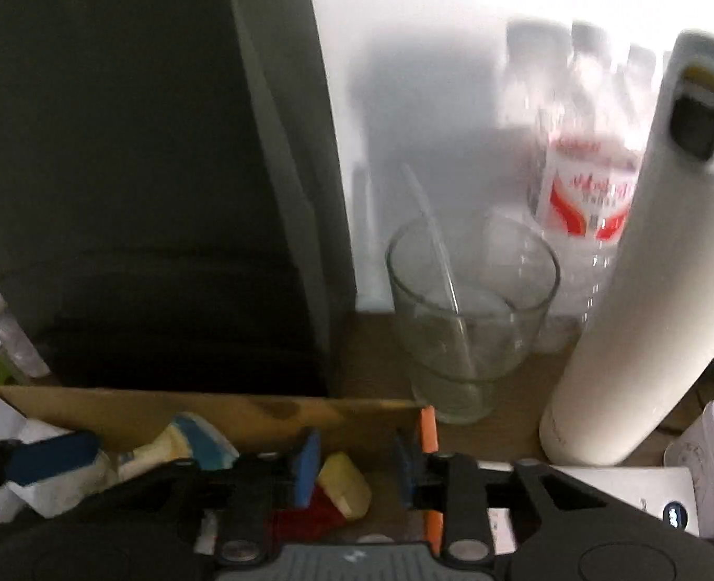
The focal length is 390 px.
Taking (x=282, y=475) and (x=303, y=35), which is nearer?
(x=282, y=475)

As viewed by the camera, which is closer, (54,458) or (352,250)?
(54,458)

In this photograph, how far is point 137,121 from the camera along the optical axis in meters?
0.123

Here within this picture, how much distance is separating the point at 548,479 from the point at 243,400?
140 millimetres

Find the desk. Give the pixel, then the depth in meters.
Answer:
[376, 354], 0.278 meters

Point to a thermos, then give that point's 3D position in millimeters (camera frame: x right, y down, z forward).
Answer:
(658, 291), at (110, -4, 111)

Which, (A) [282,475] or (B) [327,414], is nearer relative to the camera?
(A) [282,475]

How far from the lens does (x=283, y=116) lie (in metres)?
0.131

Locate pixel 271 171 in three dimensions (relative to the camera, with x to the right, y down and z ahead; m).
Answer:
(-0.030, -0.043, 0.132)

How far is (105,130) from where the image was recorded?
12.6cm

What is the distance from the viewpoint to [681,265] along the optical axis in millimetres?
99

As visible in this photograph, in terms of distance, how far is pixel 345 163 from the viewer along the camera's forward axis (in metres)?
0.246

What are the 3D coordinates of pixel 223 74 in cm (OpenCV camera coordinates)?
(-4.3, -7.3, 10.9)

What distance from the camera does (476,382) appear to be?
193mm

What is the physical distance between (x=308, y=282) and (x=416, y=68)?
0.144m

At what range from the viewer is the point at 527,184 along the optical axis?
237mm

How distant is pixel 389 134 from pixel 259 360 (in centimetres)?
15.7

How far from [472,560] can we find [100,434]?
0.833 ft

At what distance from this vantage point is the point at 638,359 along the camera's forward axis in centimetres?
12.9
